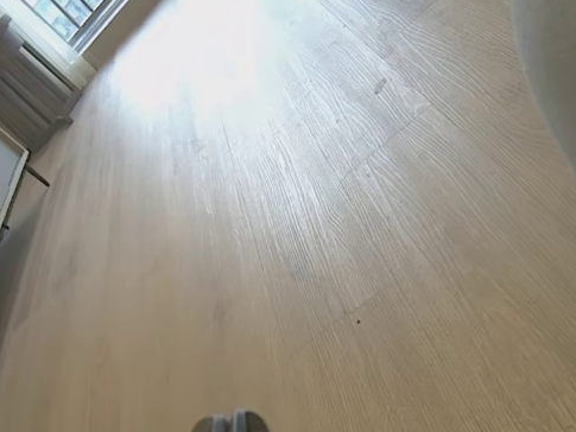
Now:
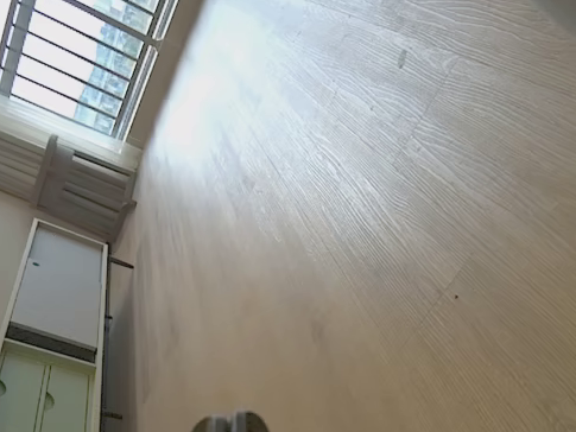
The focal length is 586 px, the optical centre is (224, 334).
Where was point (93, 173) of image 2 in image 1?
[36, 73]
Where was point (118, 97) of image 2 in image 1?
[88, 7]
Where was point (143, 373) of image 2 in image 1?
[21, 294]
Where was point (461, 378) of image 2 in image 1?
[338, 395]
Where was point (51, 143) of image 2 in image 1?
[2, 23]
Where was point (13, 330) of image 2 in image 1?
out of view
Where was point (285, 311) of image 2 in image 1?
[191, 281]
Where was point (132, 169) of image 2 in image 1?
[79, 85]
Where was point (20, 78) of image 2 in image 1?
out of view
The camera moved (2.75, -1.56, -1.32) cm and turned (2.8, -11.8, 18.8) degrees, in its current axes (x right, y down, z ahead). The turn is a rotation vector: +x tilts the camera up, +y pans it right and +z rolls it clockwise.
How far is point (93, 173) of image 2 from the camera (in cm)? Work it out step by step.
Same point in image 1: (36, 73)
Lens distortion: small
Without the rotation = (36, 73) rotated by (-2.8, 11.8, -18.8) degrees = (99, 169)
Disparity in x = 99 - 93 = 6 px, too small to triangulate
Estimated depth ≈ 335.0 cm
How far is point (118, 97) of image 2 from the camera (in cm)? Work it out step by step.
Same point in image 1: (88, 7)
Lens distortion: small
Without the rotation = (88, 7) rotated by (-2.8, 11.8, -18.8) degrees = (124, 94)
Disparity in x = 124 - 118 = 6 px, too small to triangulate
Estimated depth ≈ 368.6 cm
